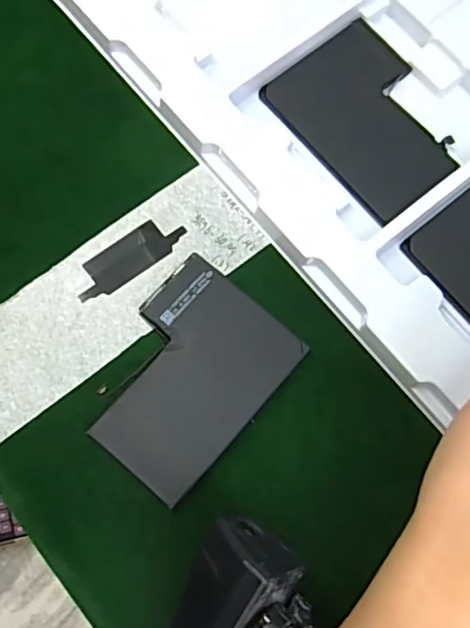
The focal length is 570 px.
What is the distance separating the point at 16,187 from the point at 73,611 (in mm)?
270

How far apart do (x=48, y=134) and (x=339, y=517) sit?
224 mm

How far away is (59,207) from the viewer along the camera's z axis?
0.883ft

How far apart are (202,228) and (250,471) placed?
11.4 centimetres

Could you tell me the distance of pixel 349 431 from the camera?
0.805ft

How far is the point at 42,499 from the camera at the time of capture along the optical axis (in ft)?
0.744

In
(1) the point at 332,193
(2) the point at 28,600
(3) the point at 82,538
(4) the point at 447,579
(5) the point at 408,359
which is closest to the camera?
(4) the point at 447,579

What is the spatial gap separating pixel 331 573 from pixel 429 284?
0.131 meters

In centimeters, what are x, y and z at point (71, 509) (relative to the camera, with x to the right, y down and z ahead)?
(-6.8, 8.1, 22.6)

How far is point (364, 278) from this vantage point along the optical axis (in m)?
0.255

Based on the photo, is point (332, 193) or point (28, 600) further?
point (28, 600)

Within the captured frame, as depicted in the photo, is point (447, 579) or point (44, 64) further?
point (44, 64)

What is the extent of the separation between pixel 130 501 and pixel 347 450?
0.310 ft

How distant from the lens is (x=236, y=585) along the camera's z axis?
172 millimetres

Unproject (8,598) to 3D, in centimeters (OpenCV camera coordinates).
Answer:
(-14.7, 18.4, 34.8)

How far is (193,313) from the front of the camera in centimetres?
25.1

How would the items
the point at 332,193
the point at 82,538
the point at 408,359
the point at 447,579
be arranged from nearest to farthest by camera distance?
the point at 447,579 → the point at 82,538 → the point at 408,359 → the point at 332,193

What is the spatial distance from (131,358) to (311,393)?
0.080 metres

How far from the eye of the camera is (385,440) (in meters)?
0.245

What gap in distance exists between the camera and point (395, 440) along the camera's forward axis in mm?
245

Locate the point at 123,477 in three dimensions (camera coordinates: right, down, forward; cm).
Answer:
(-4.7, 6.9, 23.0)

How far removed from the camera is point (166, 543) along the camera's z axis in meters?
0.223

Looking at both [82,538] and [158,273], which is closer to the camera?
[82,538]
